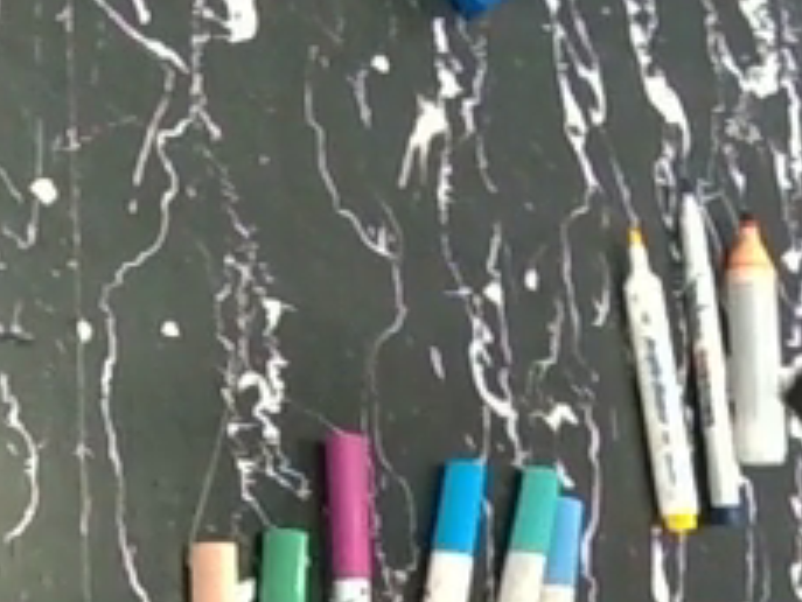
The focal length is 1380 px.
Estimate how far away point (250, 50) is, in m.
0.395
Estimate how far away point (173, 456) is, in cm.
36.3
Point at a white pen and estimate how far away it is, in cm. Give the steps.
Location: (646, 295)
Edges: (634, 232), (683, 532)
Apparent span = √((683 − 634)² + (532 − 232)²) = 304 px
Actual span ≈ 11.2 cm
Depth = focal length × actual span / apparent span = 1380 × 11.2 / 304 = 50.8 cm
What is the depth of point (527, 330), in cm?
46.6
